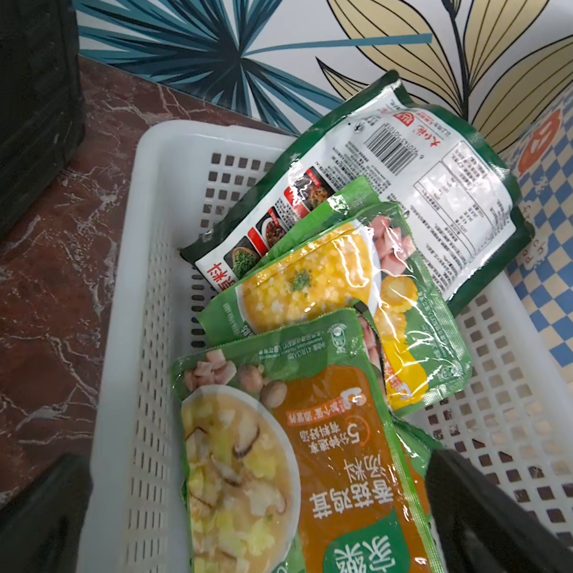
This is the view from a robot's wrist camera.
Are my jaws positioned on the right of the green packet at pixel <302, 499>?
No
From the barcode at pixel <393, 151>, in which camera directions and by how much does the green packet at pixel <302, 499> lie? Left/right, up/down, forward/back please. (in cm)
7.2 to the left; 19.1 down; 6.3 back
